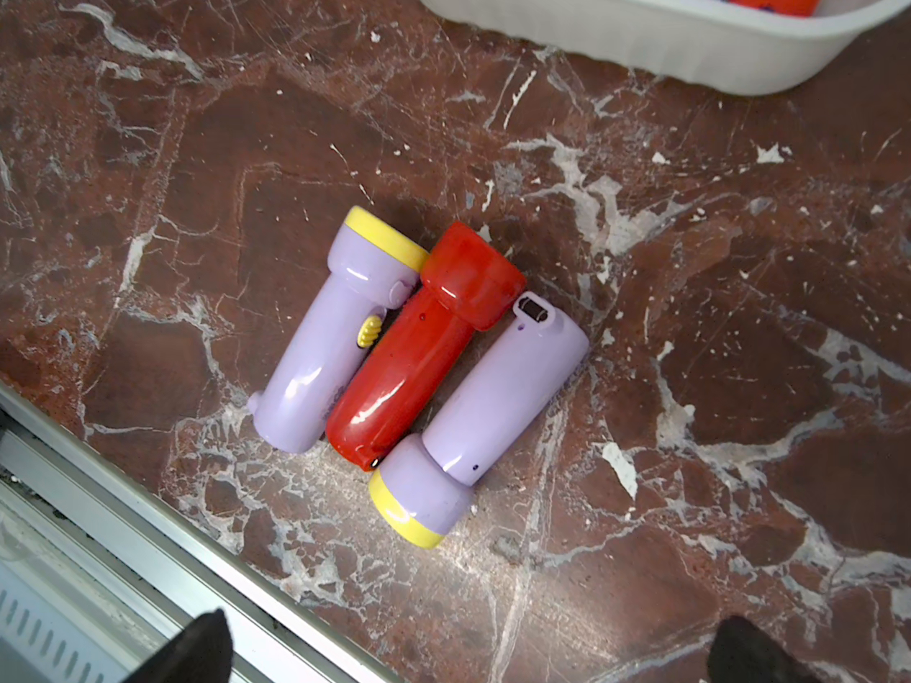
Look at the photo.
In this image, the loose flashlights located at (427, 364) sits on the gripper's left.
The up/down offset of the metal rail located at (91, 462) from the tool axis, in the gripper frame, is 11 centimetres down.
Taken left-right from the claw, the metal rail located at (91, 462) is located 24 centimetres to the left.
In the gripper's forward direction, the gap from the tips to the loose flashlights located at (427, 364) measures 14 centimetres.
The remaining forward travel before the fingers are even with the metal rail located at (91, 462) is 19 centimetres.
